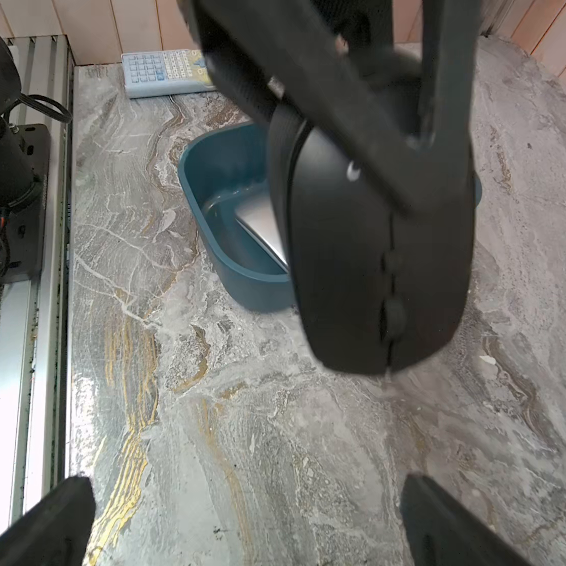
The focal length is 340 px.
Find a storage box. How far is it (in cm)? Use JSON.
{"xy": [220, 174], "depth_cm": 33.4}
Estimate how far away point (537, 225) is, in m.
0.361
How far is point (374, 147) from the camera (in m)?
0.083
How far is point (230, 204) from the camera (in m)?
0.349
